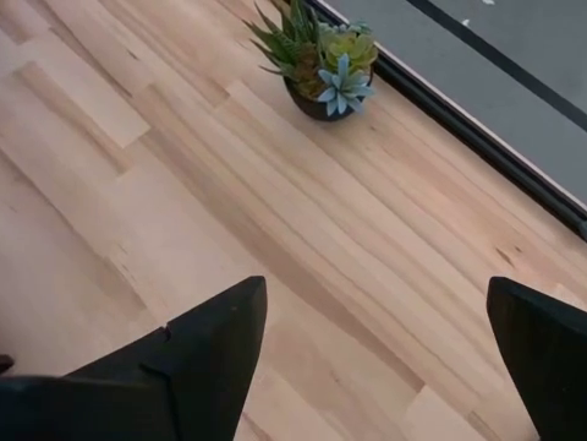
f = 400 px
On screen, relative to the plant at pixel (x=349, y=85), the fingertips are lower.
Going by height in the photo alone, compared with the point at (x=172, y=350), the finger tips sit higher.
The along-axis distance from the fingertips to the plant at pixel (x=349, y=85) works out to 13.4 inches.
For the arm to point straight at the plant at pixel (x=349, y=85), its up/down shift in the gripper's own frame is 1.8 inches up.
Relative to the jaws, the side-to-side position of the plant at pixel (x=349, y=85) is 0.2 inches to the left.
